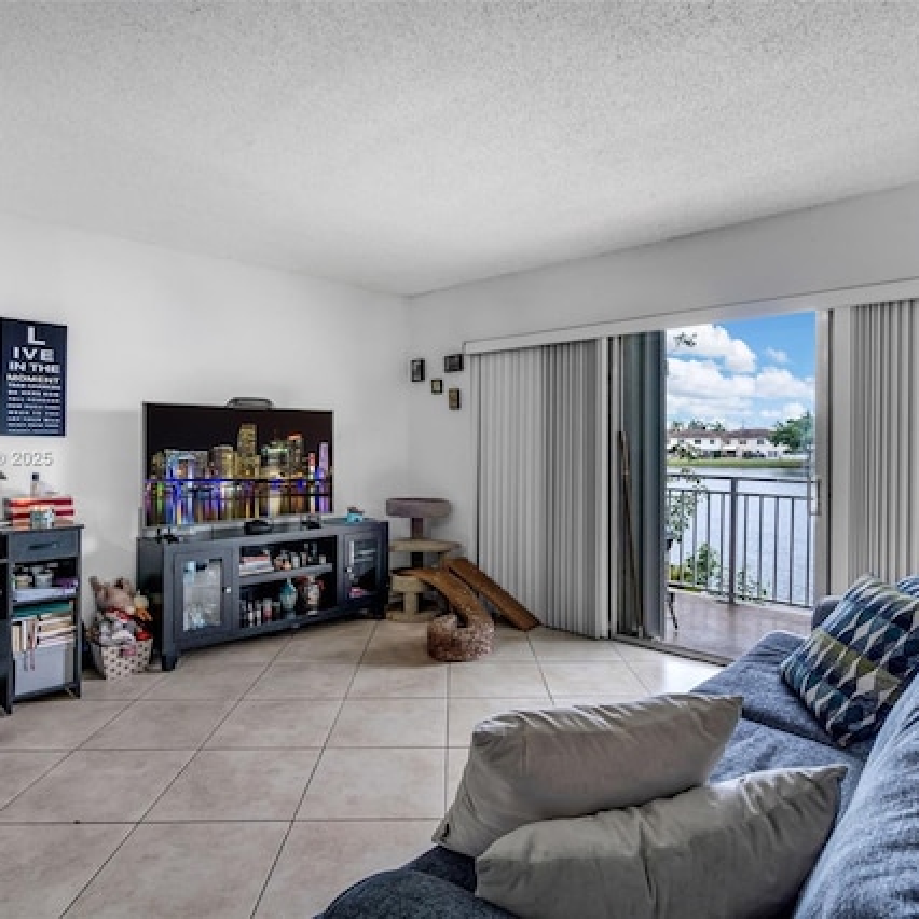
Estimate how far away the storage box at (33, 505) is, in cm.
312.5
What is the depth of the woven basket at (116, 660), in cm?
328.8
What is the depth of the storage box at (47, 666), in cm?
297.9
